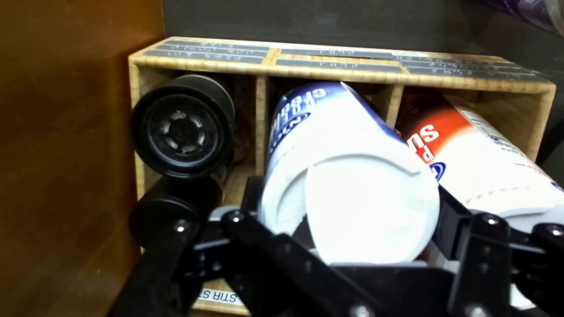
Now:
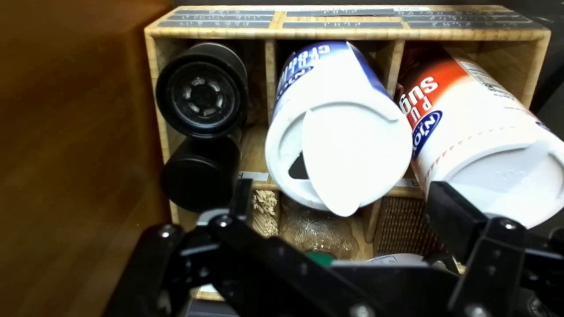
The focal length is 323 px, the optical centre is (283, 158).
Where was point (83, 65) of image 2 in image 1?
[50, 90]
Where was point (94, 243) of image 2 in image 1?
[38, 295]
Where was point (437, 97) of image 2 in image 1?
[438, 148]
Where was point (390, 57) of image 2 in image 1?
[387, 101]
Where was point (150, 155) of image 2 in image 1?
[122, 190]
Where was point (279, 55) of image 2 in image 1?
[271, 93]
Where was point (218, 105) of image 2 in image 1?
[199, 143]
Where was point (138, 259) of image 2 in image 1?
on the gripper
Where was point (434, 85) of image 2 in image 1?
[435, 134]
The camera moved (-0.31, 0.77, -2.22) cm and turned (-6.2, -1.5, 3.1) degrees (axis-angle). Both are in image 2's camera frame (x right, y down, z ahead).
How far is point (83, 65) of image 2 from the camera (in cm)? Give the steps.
Match in image 1: (50, 90)
Lens distortion: small
Corrected for the turn = (50, 90) rotated by (6.2, 1.5, -3.1) degrees = (52, 67)
Shift in x = 52 − 83 = -31 px
Pixels from centre = 52 − 283 = -231 px
Depth = (focal length × move right − pixels from centre × move ahead) / shift = (323 × (-0.31) − (-231) × (-2.22)) / (-31) = (-100.13 − 512.82) / (-31) = -612.95 / (-31) = 19.8 cm
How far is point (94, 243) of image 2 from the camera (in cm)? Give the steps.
Match in image 1: (38, 295)
Lens distortion: small
Corrected for the turn = (38, 295) rotated by (6.2, 1.5, -3.1) degrees = (67, 265)
Shift in x = 67 − 94 = -27 px
Pixels from centre = 67 − 283 = -216 px
Depth = (focal length × move right − pixels from centre × move ahead) / shift = (323 × (-0.31) − (-216) × (-2.22)) / (-27) = (-100.13 − 479.52) / (-27) = -579.65 / (-27) = 21.5 cm
